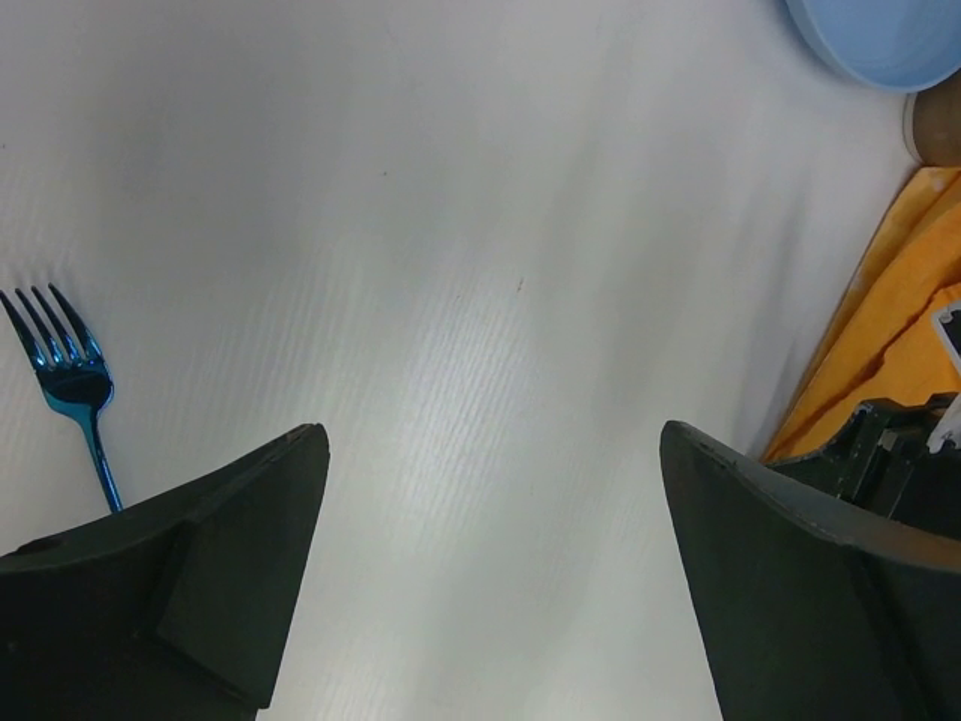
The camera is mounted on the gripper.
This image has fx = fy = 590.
If the hand keeps moving straight where it points, how far until the fingertips are level with the fork?
(1) 34mm
(2) 61mm
Answer: 2
Work out how far the gripper fingertips are from the cloth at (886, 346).
(1) 254mm
(2) 165mm
(3) 391mm
(4) 602mm
Answer: 3
Along the gripper's forward direction, how far do the fingertips have left to the cup?
(1) 71mm
(2) 36mm
(3) 140mm
(4) 276mm
Answer: 4
Where's the cup relative to the claw, left or right?
(1) right
(2) left
Answer: 1
is the fork more right than the gripper fingers
(1) Yes
(2) No
Answer: 2
